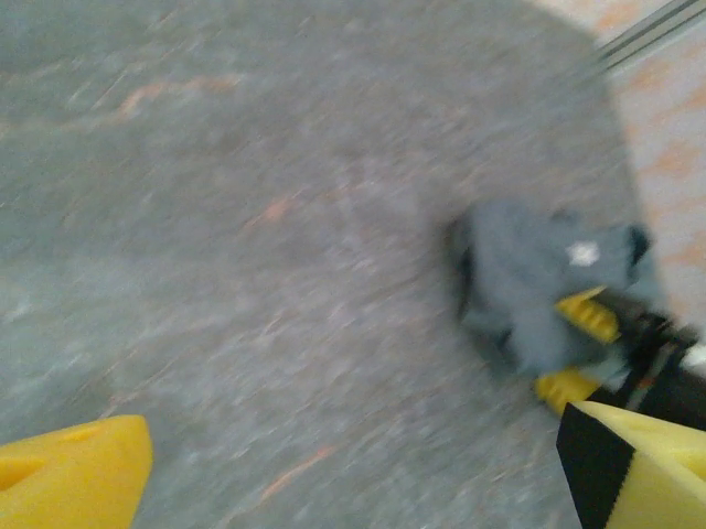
[request] What's the camera depth reading for the spot at (558,200) in centimeters? Round it. Digits only.
[reply] 50
[request] How far from the camera would you say the spot at (317,337) is in centimeters? Round it. Digits only.
[reply] 30
[request] How far is the spot at (678,501) from where the picture was taken in centimeters? Round it. Digits only.
[reply] 6
[request] how about the spot at (50,293), is it farther than 10 cm from the camera
[reply] Yes.
